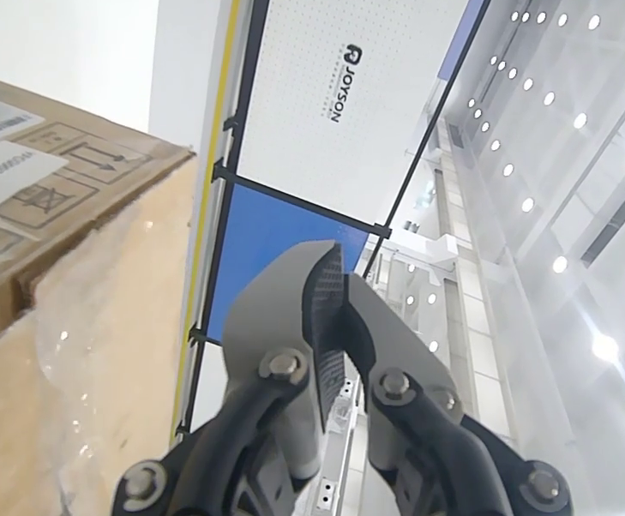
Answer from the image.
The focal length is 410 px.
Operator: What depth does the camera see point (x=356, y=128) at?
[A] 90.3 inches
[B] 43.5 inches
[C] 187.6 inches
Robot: A
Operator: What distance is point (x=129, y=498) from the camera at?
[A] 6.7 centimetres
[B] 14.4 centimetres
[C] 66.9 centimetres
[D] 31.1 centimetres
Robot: A
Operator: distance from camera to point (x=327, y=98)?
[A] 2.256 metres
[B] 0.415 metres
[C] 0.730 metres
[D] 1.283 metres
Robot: A
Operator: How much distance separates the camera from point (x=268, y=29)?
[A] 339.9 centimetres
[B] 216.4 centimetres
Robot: B
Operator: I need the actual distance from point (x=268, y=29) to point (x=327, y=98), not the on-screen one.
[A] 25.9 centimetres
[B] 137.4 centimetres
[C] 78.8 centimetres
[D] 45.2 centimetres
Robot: D
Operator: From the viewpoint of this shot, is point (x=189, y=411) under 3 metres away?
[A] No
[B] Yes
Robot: A
